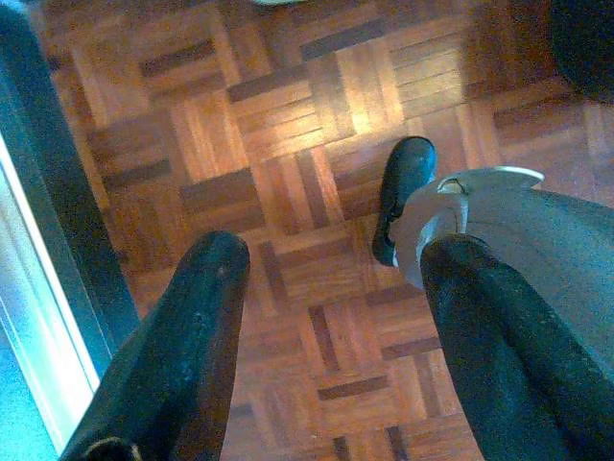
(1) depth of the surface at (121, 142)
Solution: 61.9 centimeters.
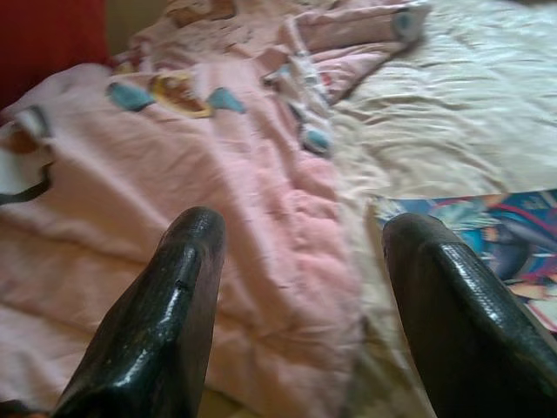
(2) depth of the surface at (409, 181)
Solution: 39.5 centimeters.
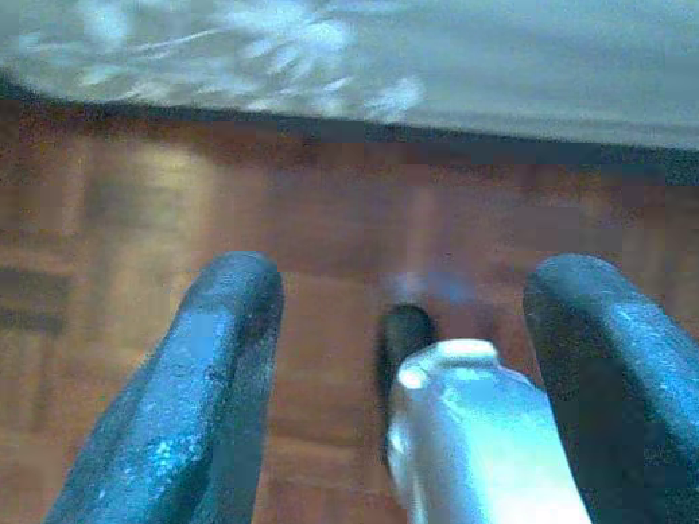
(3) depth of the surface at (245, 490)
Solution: 7.5 centimeters.
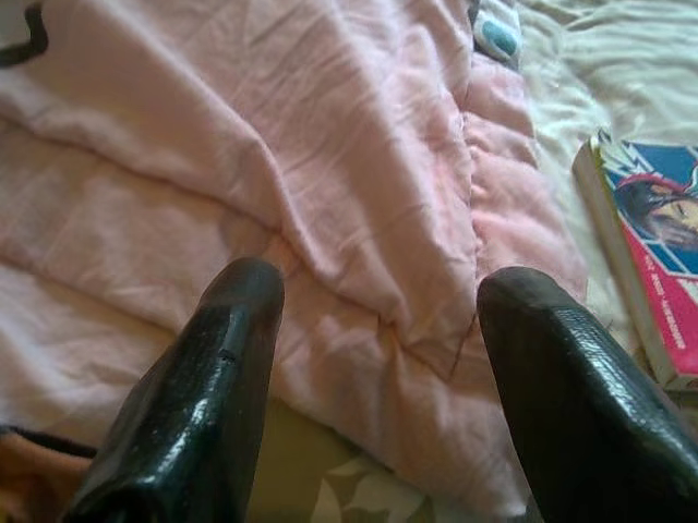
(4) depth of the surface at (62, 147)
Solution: 16.9 centimeters.
